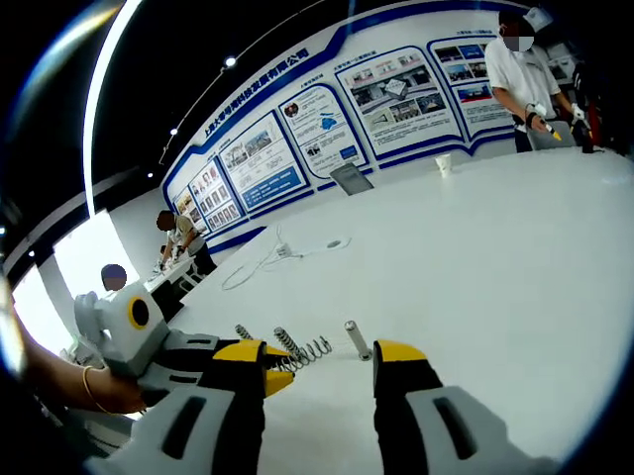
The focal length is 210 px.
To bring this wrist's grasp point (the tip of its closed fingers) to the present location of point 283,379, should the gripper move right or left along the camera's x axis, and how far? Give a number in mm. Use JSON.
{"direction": "left", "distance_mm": 31}

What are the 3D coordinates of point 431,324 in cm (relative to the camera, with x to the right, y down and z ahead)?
(13.0, 9.4, 20.8)

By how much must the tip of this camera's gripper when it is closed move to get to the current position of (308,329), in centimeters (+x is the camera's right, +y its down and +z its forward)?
(-2.3, 6.7, 17.5)

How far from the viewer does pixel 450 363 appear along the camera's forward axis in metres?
0.151

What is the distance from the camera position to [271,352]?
153 millimetres

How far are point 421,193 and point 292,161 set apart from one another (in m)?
2.015

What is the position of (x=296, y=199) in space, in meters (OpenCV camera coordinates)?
(-0.310, -0.582, 2.610)

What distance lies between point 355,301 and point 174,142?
4.345 meters

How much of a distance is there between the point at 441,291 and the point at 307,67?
2.479 m

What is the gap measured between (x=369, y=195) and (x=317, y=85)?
1718mm

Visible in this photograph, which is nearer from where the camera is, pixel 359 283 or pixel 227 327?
pixel 359 283

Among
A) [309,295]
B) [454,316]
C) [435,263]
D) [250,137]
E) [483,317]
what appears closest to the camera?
[483,317]

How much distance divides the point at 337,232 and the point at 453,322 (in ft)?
1.618

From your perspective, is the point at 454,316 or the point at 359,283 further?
the point at 359,283

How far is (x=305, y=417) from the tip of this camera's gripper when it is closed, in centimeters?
12.6

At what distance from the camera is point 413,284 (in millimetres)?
288

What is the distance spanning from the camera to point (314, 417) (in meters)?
0.159

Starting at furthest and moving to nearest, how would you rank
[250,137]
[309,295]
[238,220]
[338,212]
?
[238,220]
[250,137]
[338,212]
[309,295]

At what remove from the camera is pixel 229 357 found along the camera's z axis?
7.7 cm

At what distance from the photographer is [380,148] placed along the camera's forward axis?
191.7 centimetres

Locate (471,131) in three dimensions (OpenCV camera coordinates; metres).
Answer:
(1.482, -1.125, 1.424)

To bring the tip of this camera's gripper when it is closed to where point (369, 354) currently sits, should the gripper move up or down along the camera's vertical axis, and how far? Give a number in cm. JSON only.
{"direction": "down", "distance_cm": 6.4}

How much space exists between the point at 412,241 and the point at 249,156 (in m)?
2.697

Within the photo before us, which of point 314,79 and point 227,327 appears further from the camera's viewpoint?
point 314,79

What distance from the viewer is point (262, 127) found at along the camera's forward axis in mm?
2236

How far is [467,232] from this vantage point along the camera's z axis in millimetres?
331

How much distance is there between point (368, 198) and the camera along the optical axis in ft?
2.959
